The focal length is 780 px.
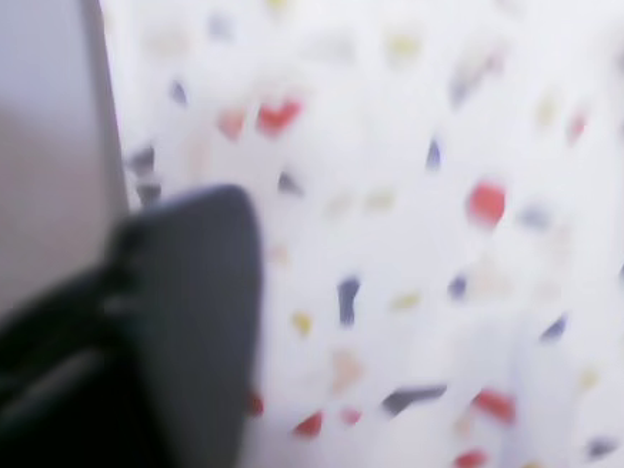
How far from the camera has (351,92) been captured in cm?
22.9

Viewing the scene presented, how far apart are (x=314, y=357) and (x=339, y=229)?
40 millimetres

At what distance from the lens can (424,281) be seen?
22.7 cm

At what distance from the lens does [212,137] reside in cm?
24.0

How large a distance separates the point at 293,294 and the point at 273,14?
81mm

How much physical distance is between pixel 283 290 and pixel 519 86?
0.091m

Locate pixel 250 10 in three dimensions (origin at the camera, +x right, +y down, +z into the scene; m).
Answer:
(-0.016, -0.063, 0.235)

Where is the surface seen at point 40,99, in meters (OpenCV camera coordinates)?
(-0.080, -0.041, 0.266)

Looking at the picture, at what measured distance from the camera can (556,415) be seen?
216 millimetres

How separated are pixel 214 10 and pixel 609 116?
116 millimetres

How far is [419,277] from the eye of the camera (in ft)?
0.745

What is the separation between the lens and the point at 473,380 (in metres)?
0.224

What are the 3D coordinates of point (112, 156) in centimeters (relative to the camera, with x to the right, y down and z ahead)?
(-5.8, -2.3, 25.8)

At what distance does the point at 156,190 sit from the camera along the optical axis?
0.244 m

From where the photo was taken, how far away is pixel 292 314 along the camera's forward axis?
0.238 metres

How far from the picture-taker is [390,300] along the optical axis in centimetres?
23.0
